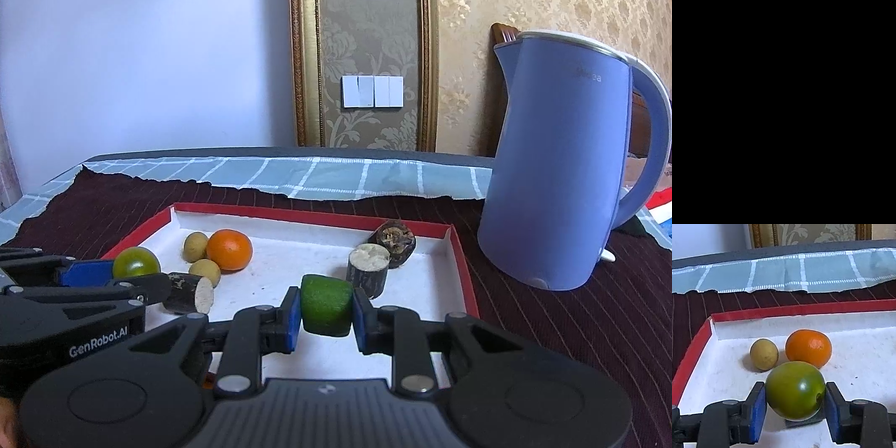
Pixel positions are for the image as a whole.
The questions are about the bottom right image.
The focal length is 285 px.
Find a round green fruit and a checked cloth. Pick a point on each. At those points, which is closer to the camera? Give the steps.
Round green fruit: pixel (795, 391), depth ≈ 13.8 cm
Checked cloth: pixel (797, 273), depth ≈ 48.7 cm
Depths: 13.8 < 48.7
Closer: round green fruit
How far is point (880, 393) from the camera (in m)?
0.237
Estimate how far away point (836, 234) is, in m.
0.905
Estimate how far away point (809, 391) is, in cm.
13.9
